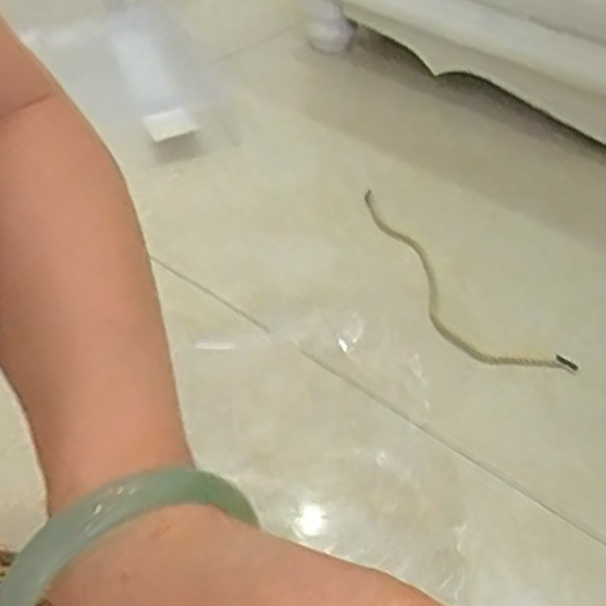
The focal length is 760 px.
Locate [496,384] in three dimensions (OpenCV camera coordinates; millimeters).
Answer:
(151, 63, 577)

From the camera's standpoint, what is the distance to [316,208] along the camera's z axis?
2.485 ft

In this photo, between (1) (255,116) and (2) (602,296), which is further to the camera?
(1) (255,116)

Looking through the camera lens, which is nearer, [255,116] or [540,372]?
[540,372]

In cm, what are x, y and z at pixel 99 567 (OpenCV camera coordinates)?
(-4.4, 5.7, 16.8)

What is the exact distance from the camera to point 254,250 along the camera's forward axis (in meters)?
0.724

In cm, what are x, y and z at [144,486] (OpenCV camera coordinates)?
(-3.8, 4.5, 18.8)

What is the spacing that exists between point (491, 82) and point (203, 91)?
0.329 m

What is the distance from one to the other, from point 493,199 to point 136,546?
660 millimetres

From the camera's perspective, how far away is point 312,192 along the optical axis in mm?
779

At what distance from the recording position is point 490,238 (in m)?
0.717

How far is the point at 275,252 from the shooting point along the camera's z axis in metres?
0.718

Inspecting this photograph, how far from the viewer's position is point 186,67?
951 mm

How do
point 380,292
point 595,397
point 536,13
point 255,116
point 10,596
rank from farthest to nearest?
point 255,116
point 536,13
point 380,292
point 595,397
point 10,596

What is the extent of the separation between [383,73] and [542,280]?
0.396 meters

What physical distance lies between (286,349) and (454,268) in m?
0.175

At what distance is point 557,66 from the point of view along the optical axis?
78.1 cm

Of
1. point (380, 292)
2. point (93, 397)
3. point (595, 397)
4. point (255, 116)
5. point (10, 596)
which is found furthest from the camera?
point (255, 116)

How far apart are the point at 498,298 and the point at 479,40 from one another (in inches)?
13.56

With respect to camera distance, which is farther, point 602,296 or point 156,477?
point 602,296

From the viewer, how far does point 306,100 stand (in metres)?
0.922

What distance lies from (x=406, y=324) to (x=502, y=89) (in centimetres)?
37.8

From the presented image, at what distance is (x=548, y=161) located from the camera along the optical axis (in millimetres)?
811
